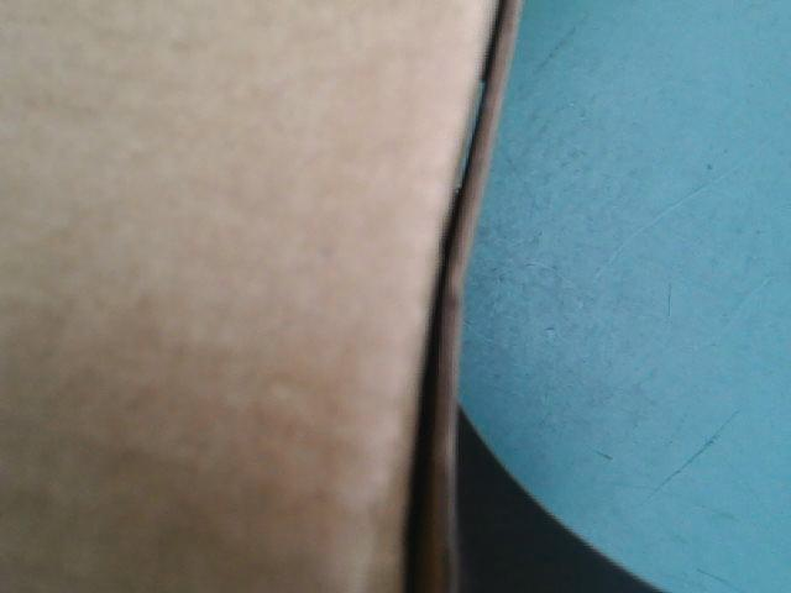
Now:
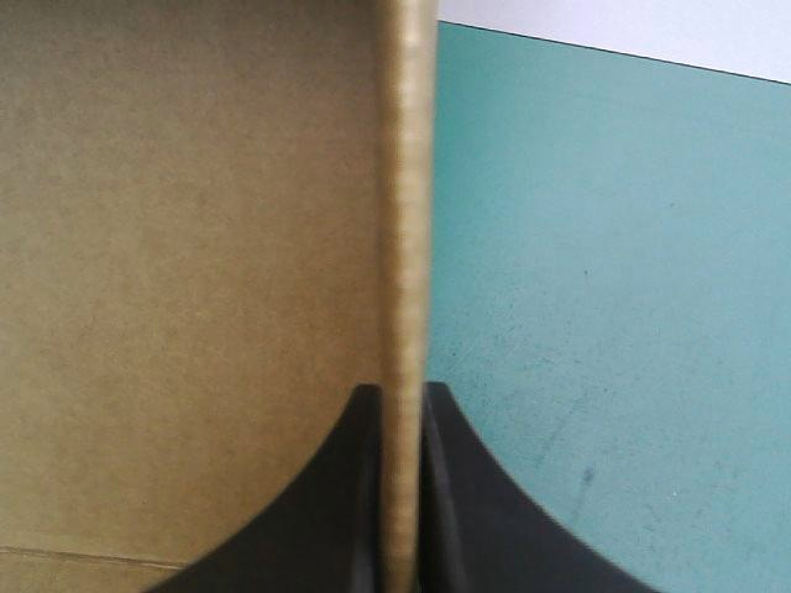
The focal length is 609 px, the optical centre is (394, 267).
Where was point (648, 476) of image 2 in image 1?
out of view
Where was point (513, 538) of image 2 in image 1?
on the gripper
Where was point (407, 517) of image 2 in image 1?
moved
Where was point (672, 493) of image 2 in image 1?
out of view
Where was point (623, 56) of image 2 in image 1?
out of view
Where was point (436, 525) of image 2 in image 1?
on the gripper
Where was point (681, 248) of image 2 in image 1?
out of view
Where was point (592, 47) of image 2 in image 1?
out of view
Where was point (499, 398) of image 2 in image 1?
[785, 266]
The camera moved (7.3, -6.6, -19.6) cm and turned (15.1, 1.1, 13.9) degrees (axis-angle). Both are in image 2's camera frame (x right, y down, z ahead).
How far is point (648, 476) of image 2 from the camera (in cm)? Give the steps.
Match in image 1: out of view, so can't triangulate
Depth ≈ 39.6 cm
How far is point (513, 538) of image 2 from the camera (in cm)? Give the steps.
Match in image 1: it moves with the camera, so can't triangulate
Depth ≈ 7.0 cm
